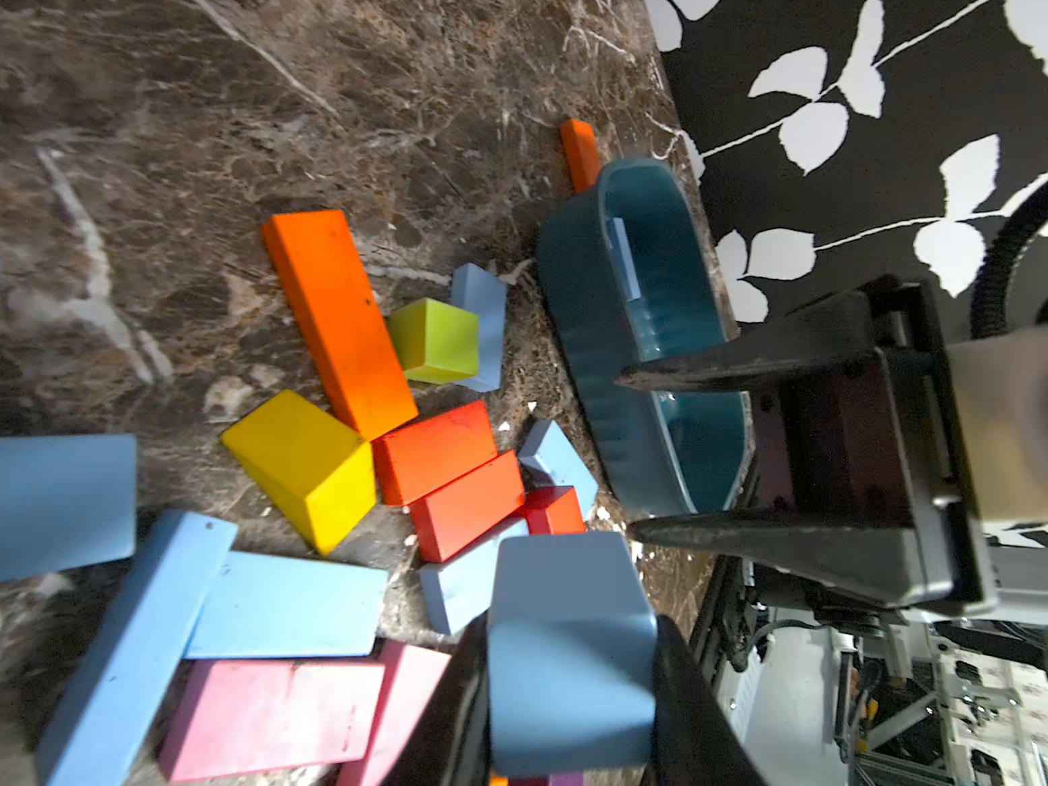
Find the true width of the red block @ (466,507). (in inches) 1.1
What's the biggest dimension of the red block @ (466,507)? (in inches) 2.3
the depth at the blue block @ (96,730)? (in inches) 4.2
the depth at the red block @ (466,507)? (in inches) 8.5
